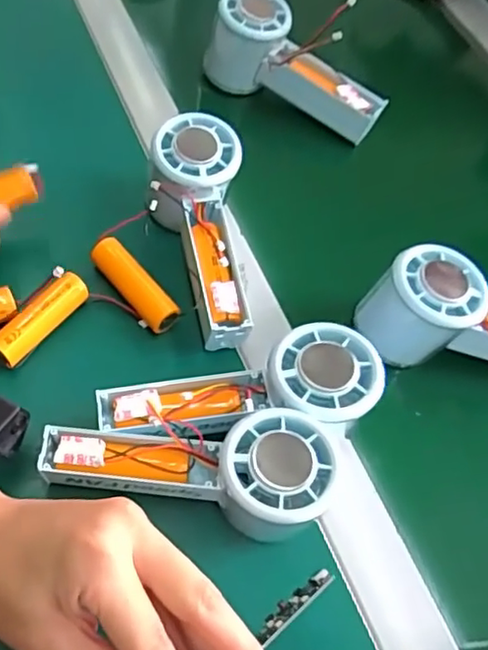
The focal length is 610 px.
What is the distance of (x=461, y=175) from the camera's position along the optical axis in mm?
779

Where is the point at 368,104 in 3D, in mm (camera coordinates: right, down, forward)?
(89, -167, 515)

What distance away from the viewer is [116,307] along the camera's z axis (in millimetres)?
391

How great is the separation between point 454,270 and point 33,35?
406 millimetres

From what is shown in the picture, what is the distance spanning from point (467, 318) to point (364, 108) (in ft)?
0.706

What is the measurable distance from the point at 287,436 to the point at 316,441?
15 millimetres

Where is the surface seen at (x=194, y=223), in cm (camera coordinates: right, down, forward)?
(-3.6, -6.4, 40.5)

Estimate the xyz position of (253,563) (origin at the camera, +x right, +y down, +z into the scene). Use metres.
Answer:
(0.003, 0.132, 0.328)

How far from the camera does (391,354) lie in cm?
41.3

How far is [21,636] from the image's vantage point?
0.221 meters

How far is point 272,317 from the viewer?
1.411ft

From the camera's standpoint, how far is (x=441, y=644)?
0.333m

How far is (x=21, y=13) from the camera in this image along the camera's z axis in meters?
0.542

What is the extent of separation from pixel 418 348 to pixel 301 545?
151mm

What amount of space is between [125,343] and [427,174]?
1.784 feet

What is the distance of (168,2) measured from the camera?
2.303 ft

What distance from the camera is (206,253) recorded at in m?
0.395

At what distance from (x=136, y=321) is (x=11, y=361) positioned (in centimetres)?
8.6
